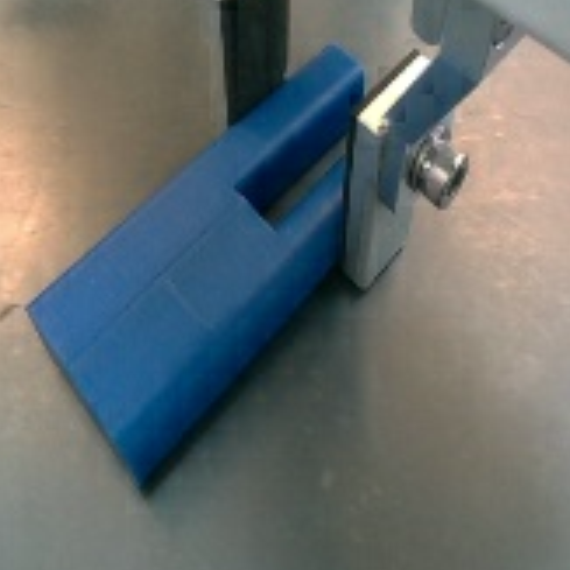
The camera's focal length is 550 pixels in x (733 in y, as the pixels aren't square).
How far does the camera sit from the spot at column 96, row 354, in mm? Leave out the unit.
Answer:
119
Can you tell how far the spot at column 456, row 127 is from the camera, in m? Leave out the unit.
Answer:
0.166
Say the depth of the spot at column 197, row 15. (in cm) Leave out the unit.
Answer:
18.8
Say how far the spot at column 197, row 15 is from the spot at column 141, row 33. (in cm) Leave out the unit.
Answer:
2.0
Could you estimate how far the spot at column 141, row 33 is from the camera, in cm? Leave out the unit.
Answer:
18.3
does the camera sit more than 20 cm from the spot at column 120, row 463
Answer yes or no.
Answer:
No
